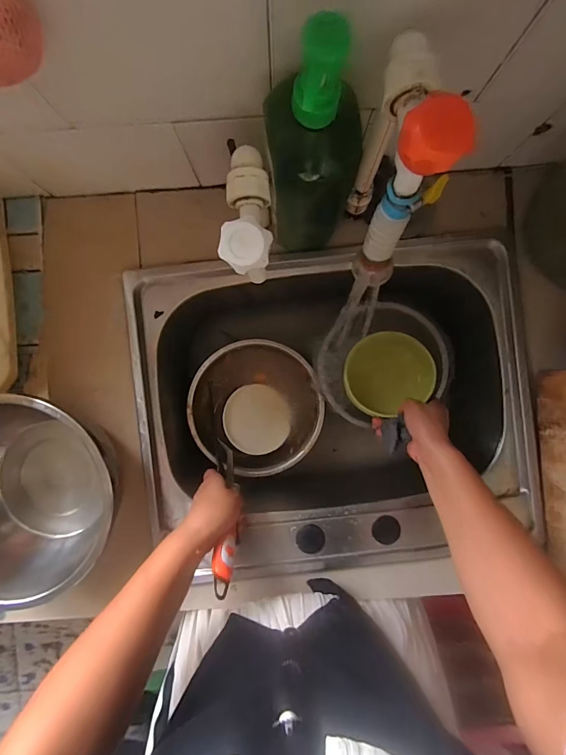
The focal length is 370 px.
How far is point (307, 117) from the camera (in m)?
0.318
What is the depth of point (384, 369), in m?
0.534
